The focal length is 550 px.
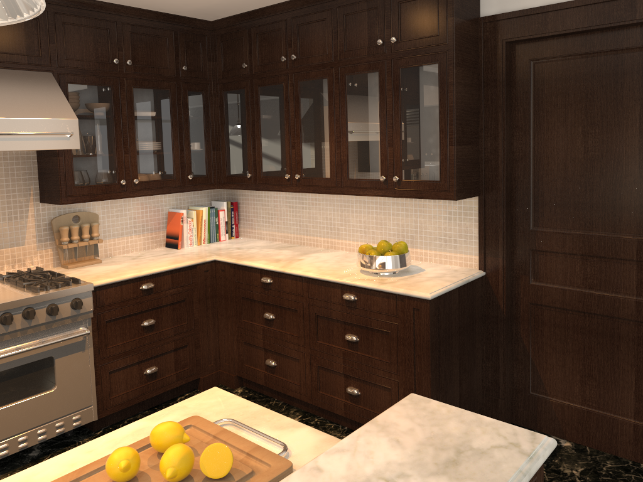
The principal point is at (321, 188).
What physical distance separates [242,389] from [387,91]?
7.31 ft

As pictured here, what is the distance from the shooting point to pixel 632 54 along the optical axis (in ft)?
8.84

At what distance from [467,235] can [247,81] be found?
1.86 m

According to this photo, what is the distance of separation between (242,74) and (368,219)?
1.37 m

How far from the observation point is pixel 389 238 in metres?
3.61

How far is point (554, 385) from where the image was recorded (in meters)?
3.07

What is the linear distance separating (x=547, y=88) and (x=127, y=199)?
113 inches

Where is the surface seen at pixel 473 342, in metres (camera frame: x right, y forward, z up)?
(0.86, 3.14, -0.87)

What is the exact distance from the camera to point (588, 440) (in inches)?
117

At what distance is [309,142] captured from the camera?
3598mm

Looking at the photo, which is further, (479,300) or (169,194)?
(169,194)

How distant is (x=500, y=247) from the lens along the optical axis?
3.11 meters

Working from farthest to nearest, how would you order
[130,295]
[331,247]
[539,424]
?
[331,247]
[130,295]
[539,424]

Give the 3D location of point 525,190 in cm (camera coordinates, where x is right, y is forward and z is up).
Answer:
(113, 308, -1)

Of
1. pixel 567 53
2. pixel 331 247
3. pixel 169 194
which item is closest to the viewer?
pixel 567 53

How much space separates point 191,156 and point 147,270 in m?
0.96

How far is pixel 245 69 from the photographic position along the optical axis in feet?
12.9

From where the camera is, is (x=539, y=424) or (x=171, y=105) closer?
(x=539, y=424)

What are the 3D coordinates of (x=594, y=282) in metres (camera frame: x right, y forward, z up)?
(1.42, 2.89, -0.49)

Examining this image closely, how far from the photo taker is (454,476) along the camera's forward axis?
94cm

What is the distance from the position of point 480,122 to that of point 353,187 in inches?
32.6

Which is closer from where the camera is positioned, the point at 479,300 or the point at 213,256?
the point at 479,300

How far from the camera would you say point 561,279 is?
300 cm
